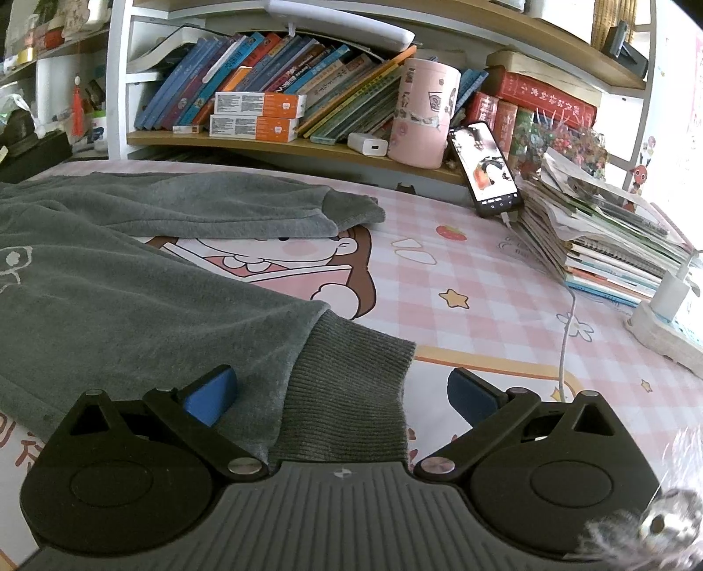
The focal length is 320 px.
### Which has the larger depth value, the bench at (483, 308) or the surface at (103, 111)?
surface at (103, 111)

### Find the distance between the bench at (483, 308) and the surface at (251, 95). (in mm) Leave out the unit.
453

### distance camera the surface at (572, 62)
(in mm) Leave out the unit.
348

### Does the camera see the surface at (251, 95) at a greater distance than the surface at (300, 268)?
Yes.

